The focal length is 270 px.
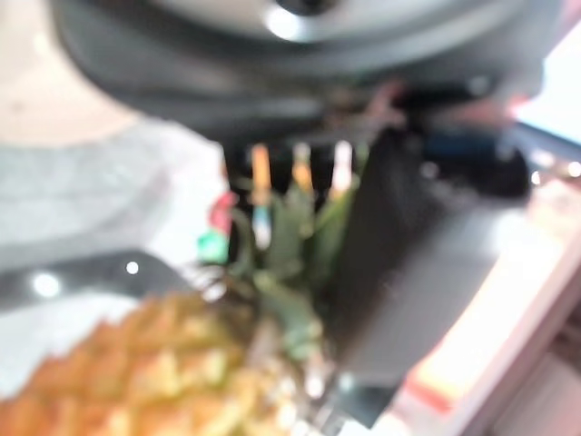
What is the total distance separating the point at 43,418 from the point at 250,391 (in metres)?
0.054

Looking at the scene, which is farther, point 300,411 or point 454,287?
point 300,411

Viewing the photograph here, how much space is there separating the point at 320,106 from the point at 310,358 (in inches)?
3.28

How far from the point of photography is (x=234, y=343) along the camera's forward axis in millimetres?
94

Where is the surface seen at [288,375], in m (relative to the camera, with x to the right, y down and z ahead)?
(-0.005, 0.052, 0.097)

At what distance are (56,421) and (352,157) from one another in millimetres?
123

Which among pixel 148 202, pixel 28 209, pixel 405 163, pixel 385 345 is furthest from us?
pixel 148 202

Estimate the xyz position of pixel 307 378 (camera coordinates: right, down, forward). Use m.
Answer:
(0.002, 0.054, 0.099)

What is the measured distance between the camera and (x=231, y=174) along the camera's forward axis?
111mm

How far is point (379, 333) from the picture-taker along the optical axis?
6.9 cm

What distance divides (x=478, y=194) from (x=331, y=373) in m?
0.077

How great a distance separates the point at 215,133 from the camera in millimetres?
66

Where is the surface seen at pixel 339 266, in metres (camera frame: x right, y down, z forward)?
(0.010, 0.011, 0.075)

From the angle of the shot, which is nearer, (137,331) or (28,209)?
(137,331)

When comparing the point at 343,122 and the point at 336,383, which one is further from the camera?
the point at 336,383

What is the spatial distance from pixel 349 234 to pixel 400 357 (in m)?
0.041

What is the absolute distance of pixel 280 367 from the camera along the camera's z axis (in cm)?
9.7

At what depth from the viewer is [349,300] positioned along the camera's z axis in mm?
72

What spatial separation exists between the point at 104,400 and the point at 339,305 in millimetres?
68

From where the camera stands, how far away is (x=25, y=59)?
127 mm

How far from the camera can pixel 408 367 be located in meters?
0.084

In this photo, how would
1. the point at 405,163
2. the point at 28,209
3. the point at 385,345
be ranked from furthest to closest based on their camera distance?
the point at 28,209
the point at 385,345
the point at 405,163

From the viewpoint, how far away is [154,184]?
2.117 feet
